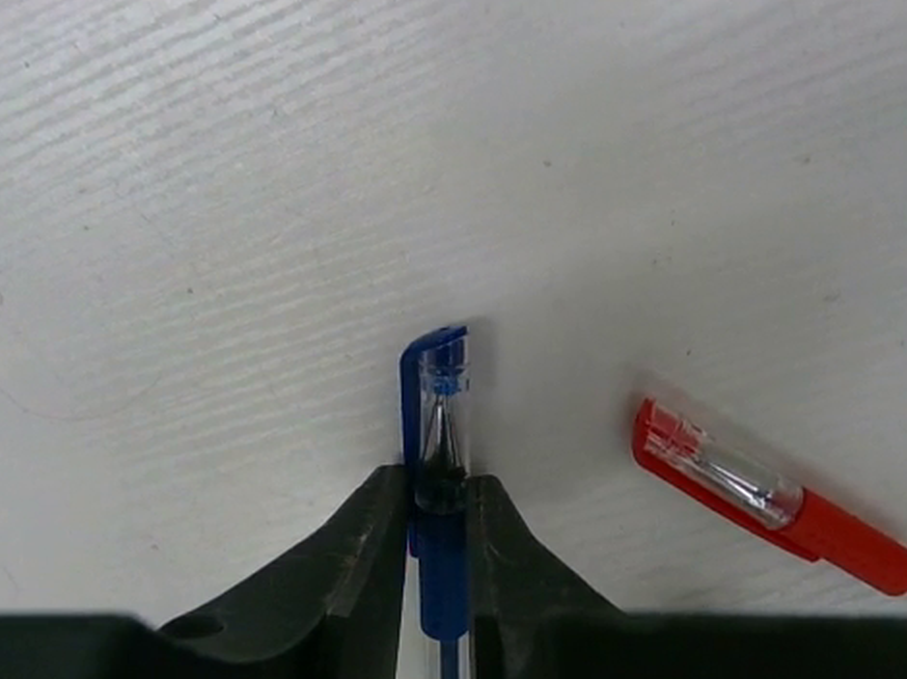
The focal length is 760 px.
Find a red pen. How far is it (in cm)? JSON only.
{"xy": [722, 475], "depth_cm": 14.2}
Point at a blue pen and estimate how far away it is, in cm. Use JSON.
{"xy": [435, 359], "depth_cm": 13.7}
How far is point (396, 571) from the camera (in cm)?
12.6
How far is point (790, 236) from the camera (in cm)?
13.0
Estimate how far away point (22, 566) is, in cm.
16.1
